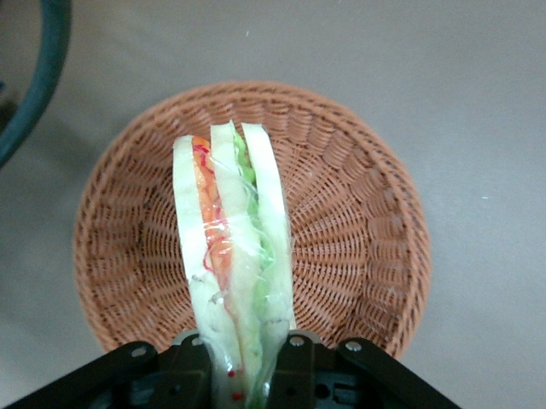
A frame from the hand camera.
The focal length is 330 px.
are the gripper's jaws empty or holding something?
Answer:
holding something
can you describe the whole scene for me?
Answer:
a black gripper at the bottom of the view holds a white-bread sandwich in clear wrap, with orange-red and green fillings showing. behind it is a round, empty-looking woven basket on a plain grey-white surface. a curved teal tube-like thing pokes in at the top left.
Out of the sandwich at <230, 247> and the spot at pixel <368, 164>, which is closer in?
Answer:
The sandwich at <230, 247>.
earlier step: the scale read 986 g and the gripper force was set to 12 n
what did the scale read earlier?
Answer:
986 g
Find the depth of the basket at <358, 213>.
Answer:
29.9 cm.
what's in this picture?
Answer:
a black gripper is holding a plastic-wrapped sandwich above a round wicker basket.
